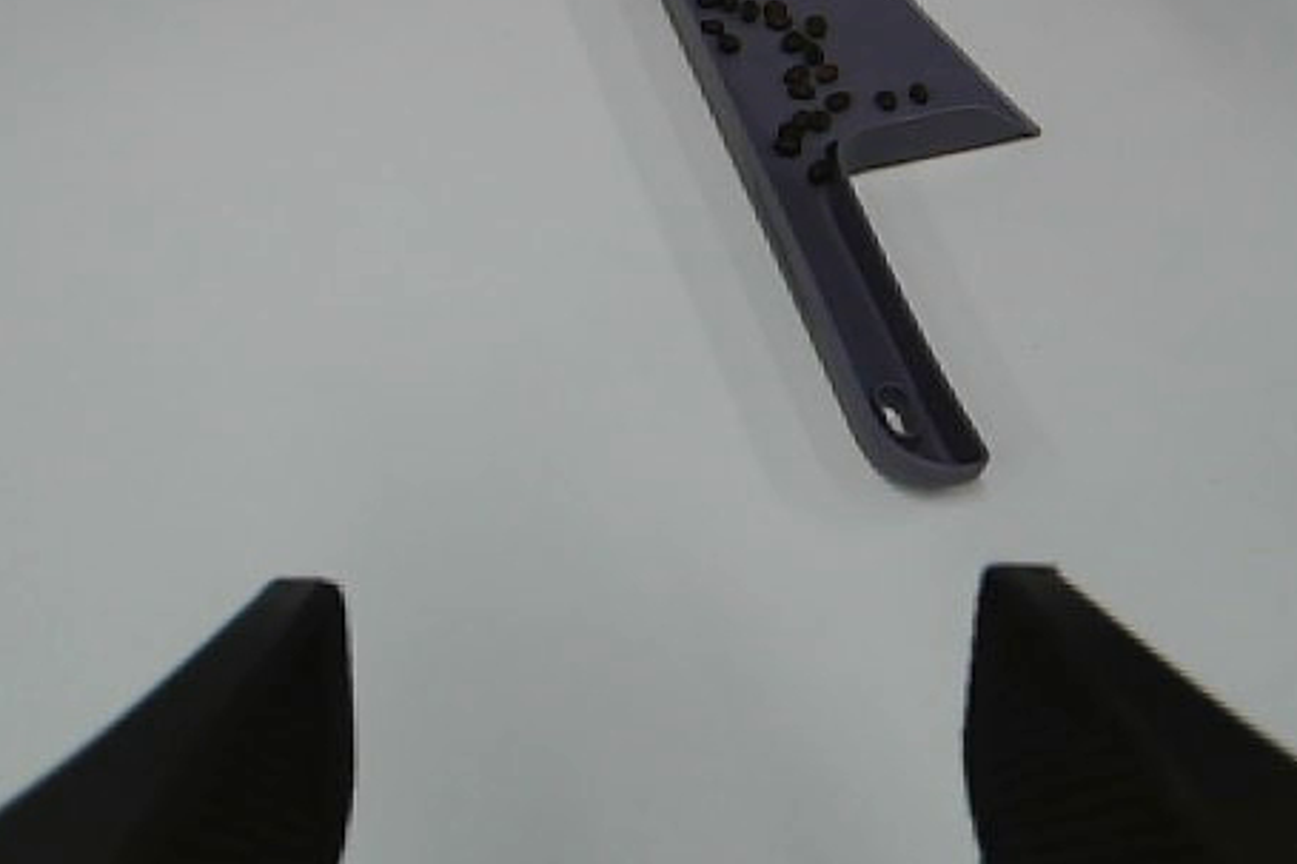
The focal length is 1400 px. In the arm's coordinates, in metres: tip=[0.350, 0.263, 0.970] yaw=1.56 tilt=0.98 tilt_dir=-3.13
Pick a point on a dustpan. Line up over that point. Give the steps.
Dustpan: at (842, 109)
Where the gripper would land: below the picture
Offset right in the picture ≈ 0.070 m
Offset up in the picture ≈ 0.315 m
Picture right, in the arm's axes = (cos(yaw), sin(yaw)) = (cos(1.56), sin(1.56)) = (0.011, 1.000)
Picture up, in the arm's axes = (-sin(yaw), cos(yaw)) = (-1.000, 0.011)
Move = offset right · picture right + offset up · picture up = 0.070 · (0.011, 1.000) + 0.315 · (-1.000, 0.011) = (-0.314, 0.073) m
Goal = tip + move = (0.350, 0.263) + (-0.314, 0.073) = (0.036, 0.336) m
Distance to move = √((-0.314)² + 0.073²) = 0.322 m
Lined up before the move (within 0.02 m)? 0.322 ≥ 0.02, so no
